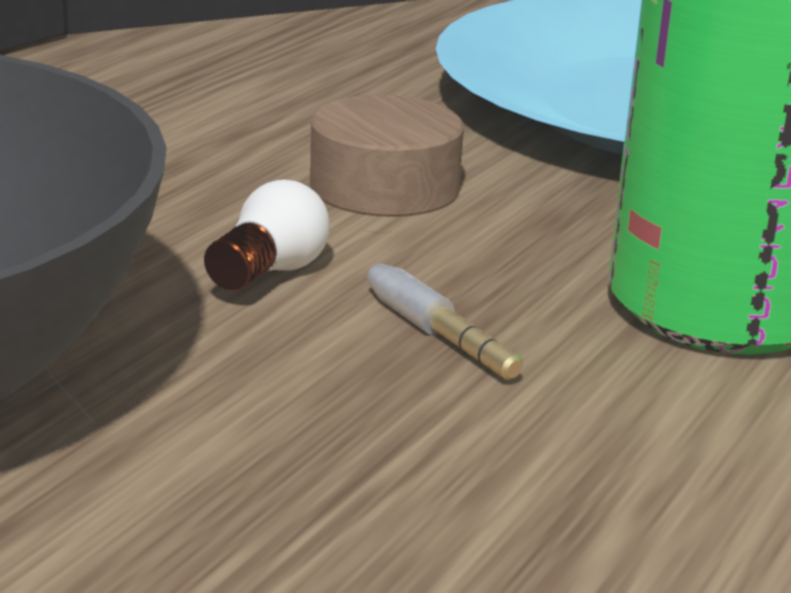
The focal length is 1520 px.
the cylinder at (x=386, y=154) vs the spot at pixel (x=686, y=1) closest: the spot at pixel (x=686, y=1)
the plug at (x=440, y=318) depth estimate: 0.369 m
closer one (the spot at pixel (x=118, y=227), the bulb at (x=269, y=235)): the spot at pixel (x=118, y=227)
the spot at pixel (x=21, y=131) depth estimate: 0.382 m
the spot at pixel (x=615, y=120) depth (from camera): 0.508 m
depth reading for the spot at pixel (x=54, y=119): 0.377 m
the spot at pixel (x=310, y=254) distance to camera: 0.397 m
